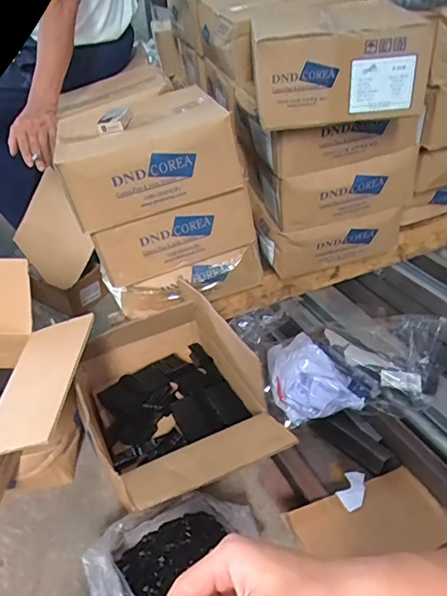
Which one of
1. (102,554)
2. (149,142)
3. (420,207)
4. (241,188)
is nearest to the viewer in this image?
(102,554)

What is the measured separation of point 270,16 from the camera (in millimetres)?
948

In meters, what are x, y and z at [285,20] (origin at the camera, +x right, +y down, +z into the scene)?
(0.117, -0.526, 0.905)

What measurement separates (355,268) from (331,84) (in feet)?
1.731

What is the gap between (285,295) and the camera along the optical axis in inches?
45.95

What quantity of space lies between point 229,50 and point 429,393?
819 millimetres

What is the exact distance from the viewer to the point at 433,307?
1.131 meters

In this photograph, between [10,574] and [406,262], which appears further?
[406,262]

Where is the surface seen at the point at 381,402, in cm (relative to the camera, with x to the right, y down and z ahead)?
(29.9, 19.6, 89.5)

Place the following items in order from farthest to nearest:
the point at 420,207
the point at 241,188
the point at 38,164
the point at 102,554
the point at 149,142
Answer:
1. the point at 420,207
2. the point at 38,164
3. the point at 241,188
4. the point at 149,142
5. the point at 102,554

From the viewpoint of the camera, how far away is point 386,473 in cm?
86.4

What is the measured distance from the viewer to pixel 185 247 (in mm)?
935

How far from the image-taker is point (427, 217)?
3.970 ft

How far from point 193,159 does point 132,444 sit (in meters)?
0.538

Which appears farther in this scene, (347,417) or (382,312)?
(382,312)

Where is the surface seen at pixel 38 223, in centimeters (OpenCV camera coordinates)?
(-51.2, -20.6, 132.1)

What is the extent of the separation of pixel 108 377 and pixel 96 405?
6.7 centimetres

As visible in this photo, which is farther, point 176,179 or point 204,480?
point 176,179

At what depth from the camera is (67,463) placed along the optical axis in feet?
2.975

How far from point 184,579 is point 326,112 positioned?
0.718 m

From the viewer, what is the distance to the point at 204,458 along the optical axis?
737 mm

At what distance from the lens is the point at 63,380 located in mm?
752

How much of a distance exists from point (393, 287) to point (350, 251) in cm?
18.7
